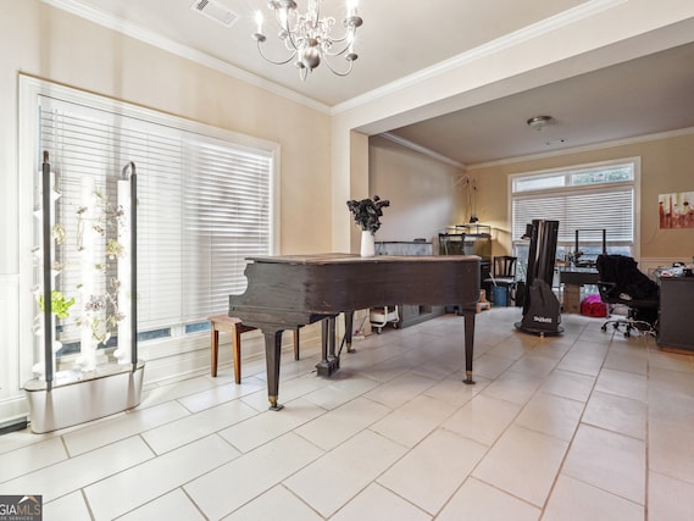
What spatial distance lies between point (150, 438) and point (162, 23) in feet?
9.52

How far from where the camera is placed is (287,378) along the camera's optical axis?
2818 mm

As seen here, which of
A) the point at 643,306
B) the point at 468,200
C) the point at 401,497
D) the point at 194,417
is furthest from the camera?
the point at 468,200

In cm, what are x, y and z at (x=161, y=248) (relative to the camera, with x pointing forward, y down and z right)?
(273, -10, -152)

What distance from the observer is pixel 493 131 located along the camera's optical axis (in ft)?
16.2

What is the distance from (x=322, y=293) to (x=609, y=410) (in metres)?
2.09

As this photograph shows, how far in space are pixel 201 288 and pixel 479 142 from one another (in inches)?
192

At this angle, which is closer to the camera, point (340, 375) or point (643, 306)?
point (340, 375)

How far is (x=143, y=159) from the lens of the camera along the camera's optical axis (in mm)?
2645

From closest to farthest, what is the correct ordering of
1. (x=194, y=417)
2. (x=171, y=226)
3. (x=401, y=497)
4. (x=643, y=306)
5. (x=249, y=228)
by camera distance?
(x=401, y=497) < (x=194, y=417) < (x=171, y=226) < (x=249, y=228) < (x=643, y=306)

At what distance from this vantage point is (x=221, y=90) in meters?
3.07

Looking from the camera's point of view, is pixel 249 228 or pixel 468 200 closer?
pixel 249 228

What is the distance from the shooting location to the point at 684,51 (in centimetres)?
286

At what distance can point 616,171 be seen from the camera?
5415 mm

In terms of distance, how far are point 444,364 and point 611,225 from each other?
4551 mm

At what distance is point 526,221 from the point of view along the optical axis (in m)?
6.37

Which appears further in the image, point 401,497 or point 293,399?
point 293,399

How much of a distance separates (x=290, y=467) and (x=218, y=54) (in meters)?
3.23

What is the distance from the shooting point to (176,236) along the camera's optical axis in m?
2.82

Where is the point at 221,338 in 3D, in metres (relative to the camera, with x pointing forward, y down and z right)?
(3.09, 0.73, -1.17)

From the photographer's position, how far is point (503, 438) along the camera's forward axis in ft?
6.12

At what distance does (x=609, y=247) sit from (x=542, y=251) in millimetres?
2438

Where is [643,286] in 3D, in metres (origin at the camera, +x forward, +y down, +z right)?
(3.93, 0.31, 3.63)
